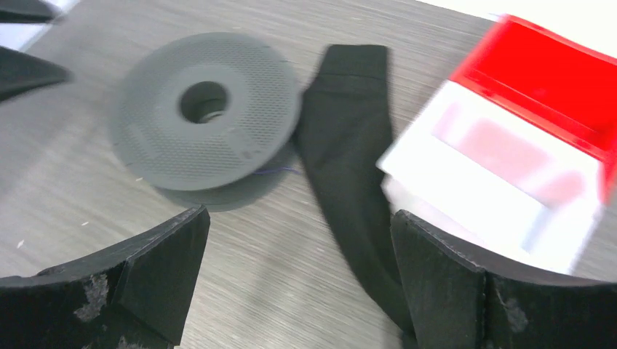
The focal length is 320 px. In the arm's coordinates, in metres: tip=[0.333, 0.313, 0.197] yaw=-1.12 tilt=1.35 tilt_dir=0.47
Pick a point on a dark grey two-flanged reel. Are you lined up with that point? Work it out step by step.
Dark grey two-flanged reel: at (200, 115)
Where the gripper would land if it went straight down: (311, 281)
Offset right in the picture ≈ -0.126 m
Offset up in the picture ≈ 0.180 m
Picture right, in the arm's axes = (cos(yaw), sin(yaw)) = (cos(-1.12), sin(-1.12)) = (0.436, -0.900)
Picture up, in the arm's axes = (-sin(yaw), cos(yaw)) = (0.900, 0.436)
Move = offset right * picture right + offset up * picture up = -0.126 * (0.436, -0.900) + 0.180 * (0.900, 0.436) = (0.107, 0.192) m
New position = tip + move = (0.333, 0.313) + (0.107, 0.192) = (0.440, 0.505) m
Distance to move = sqrt(0.107^2 + 0.192^2) = 0.220 m
Lined up (within 0.02 m)? 0.220 >= 0.02, so no
